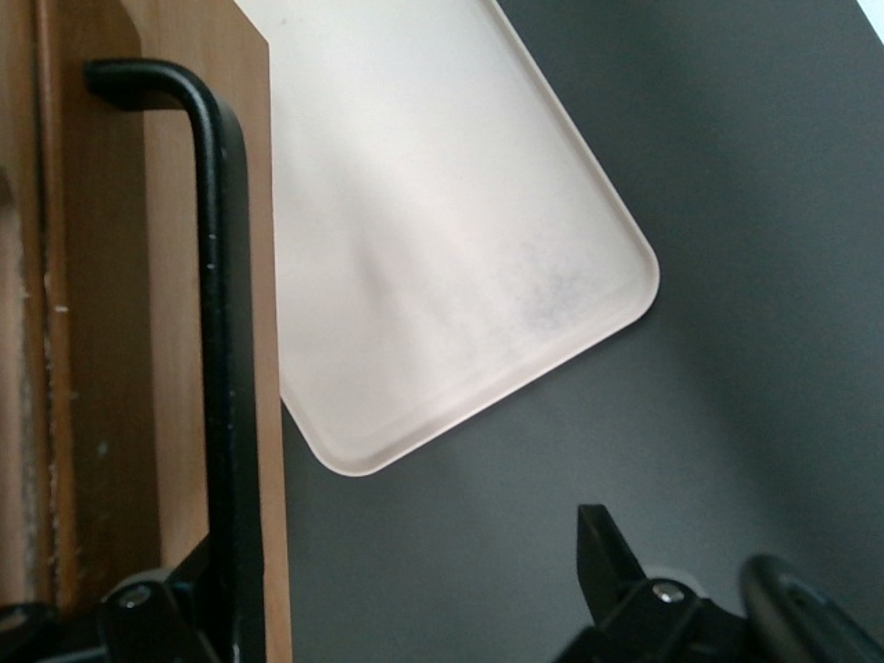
Along the line the hand is pointing, how far ahead of the fingertips does the tray at (462, 249) lie (metres)? Roughly is fine. Leave out the unit.
=> 0.22
Say how far the tool tip is from the handle at (130, 83). I need it in metres. Roughly is fine. Leave out the unit.
=> 0.13
Is the tray at (462, 249) on the left or right of the gripper as seen in the photo?
=> right
